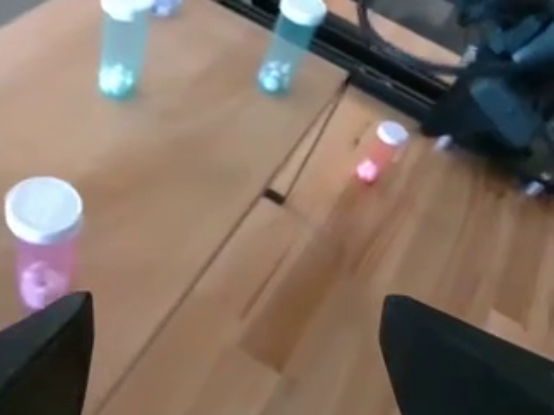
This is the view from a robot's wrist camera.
How far off is point (x=375, y=193) from whoever took this picture?
1. 13 in 2. 22 in
-> 2
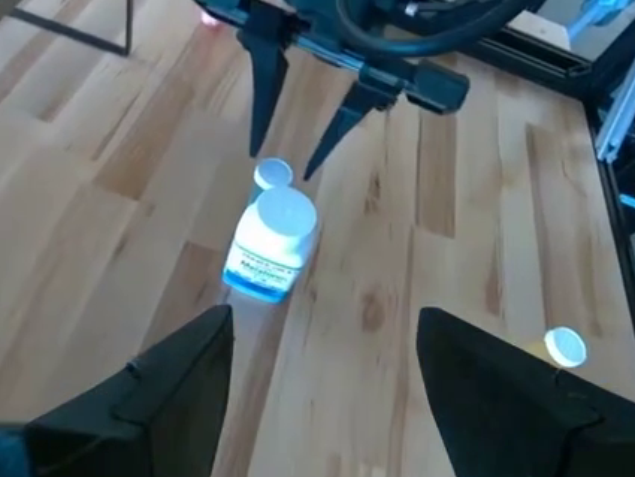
How far off is point (x=187, y=337) from whoever took this picture?
1. 10 in 2. 2 in 3. 3 in 4. 6 in
-> 3
